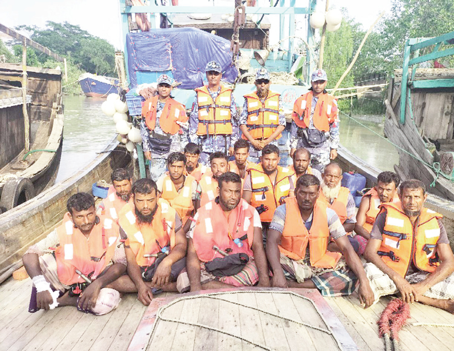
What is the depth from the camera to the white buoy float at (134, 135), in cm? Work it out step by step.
Opposite edges: (133, 126), (133, 142)
Real span across the line of sight ≈ 28.3 cm
Span in pixels = 142 − 126 = 16 px
Focal length ≈ 320 px
Depth = focal length × real span ÷ span in pixels = 320 × 28.3 ÷ 16 = 566.0 cm
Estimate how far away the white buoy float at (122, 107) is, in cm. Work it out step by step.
Opposite edges: (119, 99), (119, 113)
Real span across the line of sight ≈ 24.4 cm
Span in pixels = 113 − 99 = 14 px
Depth = focal length × real span ÷ span in pixels = 320 × 24.4 ÷ 14 = 557.7 cm
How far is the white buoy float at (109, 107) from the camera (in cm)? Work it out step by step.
Opposite edges: (108, 101), (108, 116)
Real span across the line of sight ≈ 26.5 cm
Span in pixels = 116 − 101 = 15 px
Depth = focal length × real span ÷ span in pixels = 320 × 26.5 ÷ 15 = 565.3 cm
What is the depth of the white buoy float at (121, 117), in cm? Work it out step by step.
Opposite edges: (113, 117), (127, 117)
Real span across the line of sight ≈ 26.6 cm
Span in pixels = 127 − 113 = 14 px
Depth = focal length × real span ÷ span in pixels = 320 × 26.6 ÷ 14 = 608.0 cm
